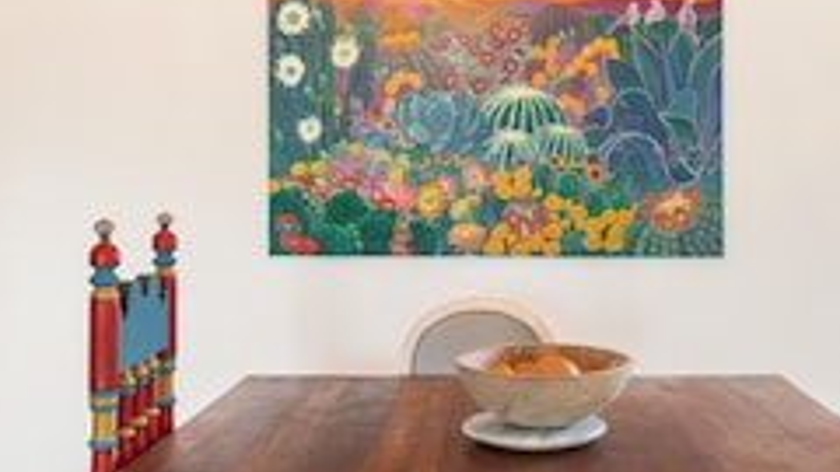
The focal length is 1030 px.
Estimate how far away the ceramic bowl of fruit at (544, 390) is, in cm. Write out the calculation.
Opposite edges: (460, 383), (632, 373)
True size ≈ 28.9 cm
Size in pixels = √((632 − 460)² + (383 − 373)²) = 172 px
Depth = focal length × true size / size in pixels = 1030 × 28.9 / 172 = 173.1 cm
